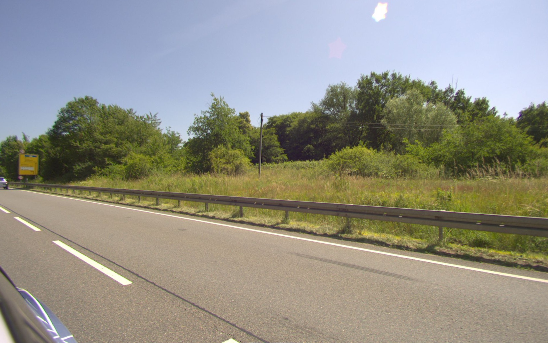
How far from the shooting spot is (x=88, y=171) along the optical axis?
117 feet

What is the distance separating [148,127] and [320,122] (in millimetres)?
28006

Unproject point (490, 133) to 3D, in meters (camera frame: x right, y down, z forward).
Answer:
(20.01, -3.26, 25.82)

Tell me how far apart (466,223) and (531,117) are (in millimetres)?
59577

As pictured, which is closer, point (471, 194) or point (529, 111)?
point (471, 194)

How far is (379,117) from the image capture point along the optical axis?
137ft

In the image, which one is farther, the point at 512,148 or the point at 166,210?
the point at 512,148

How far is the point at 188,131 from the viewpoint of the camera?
30231 mm

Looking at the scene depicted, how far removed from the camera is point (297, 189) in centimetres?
1300

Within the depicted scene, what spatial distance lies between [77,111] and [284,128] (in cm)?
3319

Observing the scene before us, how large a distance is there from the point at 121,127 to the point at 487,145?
4060 cm

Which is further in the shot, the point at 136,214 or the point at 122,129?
the point at 122,129

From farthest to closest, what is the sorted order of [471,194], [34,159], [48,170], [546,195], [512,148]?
[34,159]
[48,170]
[512,148]
[471,194]
[546,195]

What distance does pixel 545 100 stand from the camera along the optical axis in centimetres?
4706

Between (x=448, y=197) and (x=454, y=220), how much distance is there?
3602 mm

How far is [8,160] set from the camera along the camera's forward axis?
67.6 m

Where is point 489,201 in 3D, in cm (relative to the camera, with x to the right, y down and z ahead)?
(603, 81, 780)

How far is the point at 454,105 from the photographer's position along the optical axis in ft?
144

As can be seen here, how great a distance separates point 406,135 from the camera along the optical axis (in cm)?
3569

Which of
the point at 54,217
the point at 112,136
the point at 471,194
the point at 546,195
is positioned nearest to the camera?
the point at 546,195

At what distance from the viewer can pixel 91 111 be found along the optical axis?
37.9m

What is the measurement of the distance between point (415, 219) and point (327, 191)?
6.18 m

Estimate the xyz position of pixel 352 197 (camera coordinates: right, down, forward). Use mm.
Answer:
(2731, 877, 9452)
